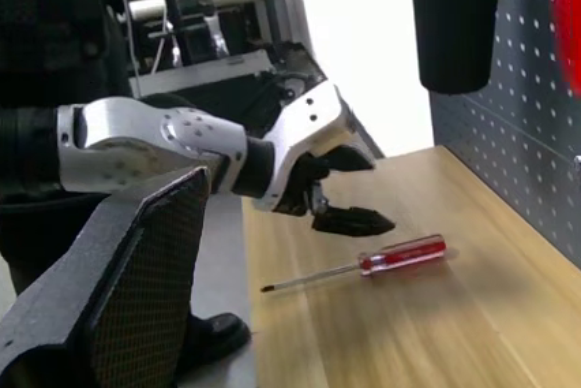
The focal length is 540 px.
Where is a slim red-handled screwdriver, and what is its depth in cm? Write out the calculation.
Pixel: (426, 249)
Endpoints: (262, 288), (445, 244)
Span in the image = √((445 − 262)² + (288 − 244)²) = 188 px
Physical span ≈ 18.9 cm
Depth = focal length × physical span ÷ span in the image = 540 × 18.9 ÷ 188 = 54.3 cm
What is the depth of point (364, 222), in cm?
49.1
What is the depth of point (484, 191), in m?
0.64
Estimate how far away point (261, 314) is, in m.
0.51
